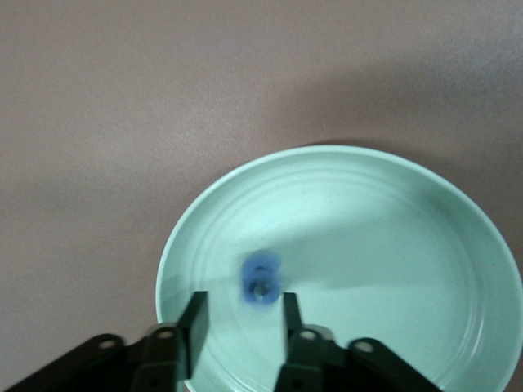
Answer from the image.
How far is the green plate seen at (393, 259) from my fingertips, in cm?

9.2 centimetres

